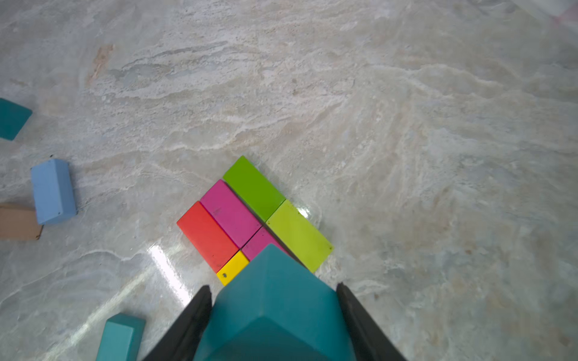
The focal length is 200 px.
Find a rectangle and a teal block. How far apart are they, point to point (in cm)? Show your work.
Rectangle: pixel (243, 178), depth: about 20.0 cm
Teal block: pixel (123, 327), depth: about 18.2 cm
Difference across the image: about 16.4 cm
Depth difference = 20.0 - 18.2 = 1.8 cm
Distance = sqrt(difference across the image^2 + depth difference^2) = sqrt(16.4^2 + 1.8^2) = 16.5 cm
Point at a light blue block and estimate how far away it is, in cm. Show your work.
Pixel: (55, 203)
Opposite edges: (49, 160), (57, 222)
Span in the image = sqrt((57 - 49)^2 + (222 - 160)^2) = 63 px
Real span: about 6.3 cm
Depth = focal length * real span / span in the image = 200 * 6.3 / 63 = 20.0 cm
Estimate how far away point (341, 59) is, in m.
0.232
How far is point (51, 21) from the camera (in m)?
0.271
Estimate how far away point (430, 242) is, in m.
0.192
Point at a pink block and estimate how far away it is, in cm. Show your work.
Pixel: (221, 203)
Opposite edges: (209, 190), (251, 237)
Span in the image = sqrt((251 - 209)^2 + (237 - 190)^2) = 63 px
Real span: about 5.9 cm
Depth = focal length * real span / span in the image = 200 * 5.9 / 63 = 18.7 cm
